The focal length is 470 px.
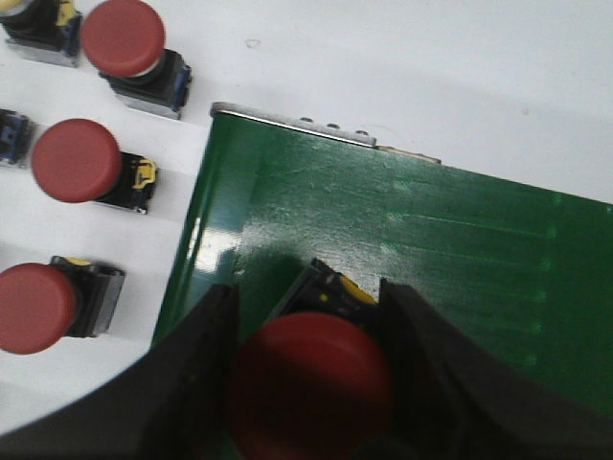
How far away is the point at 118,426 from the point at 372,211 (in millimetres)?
168

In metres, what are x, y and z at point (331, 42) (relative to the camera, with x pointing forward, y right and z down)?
(0.303, 0.016, -0.107)

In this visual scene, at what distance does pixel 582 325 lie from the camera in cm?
21.9

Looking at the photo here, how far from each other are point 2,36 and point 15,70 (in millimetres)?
24

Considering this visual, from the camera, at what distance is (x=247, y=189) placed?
0.711 feet

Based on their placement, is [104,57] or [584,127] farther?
[584,127]

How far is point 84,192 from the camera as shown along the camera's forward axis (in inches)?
8.17

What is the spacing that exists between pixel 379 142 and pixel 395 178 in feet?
0.256

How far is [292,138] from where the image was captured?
221 mm

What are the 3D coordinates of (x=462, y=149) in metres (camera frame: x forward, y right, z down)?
(0.298, 0.098, -0.038)

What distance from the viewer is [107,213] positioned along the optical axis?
0.280 m

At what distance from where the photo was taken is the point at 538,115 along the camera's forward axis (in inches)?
11.98

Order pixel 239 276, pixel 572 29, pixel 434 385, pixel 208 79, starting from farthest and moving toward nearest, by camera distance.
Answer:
pixel 572 29
pixel 208 79
pixel 239 276
pixel 434 385

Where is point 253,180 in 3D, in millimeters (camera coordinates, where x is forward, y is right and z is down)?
(217, -25, -13)

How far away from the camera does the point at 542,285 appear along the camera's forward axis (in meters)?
0.220

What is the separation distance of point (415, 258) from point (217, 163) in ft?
0.333

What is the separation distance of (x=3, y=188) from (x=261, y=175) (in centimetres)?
16.8

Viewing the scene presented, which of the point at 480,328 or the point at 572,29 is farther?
the point at 572,29

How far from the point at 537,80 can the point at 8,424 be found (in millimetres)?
379

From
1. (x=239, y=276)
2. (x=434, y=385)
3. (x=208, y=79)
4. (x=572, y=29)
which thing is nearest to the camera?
(x=434, y=385)

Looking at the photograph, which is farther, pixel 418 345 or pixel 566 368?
pixel 566 368

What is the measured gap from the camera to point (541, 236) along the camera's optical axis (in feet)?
0.730

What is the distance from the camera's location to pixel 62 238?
0.277 metres
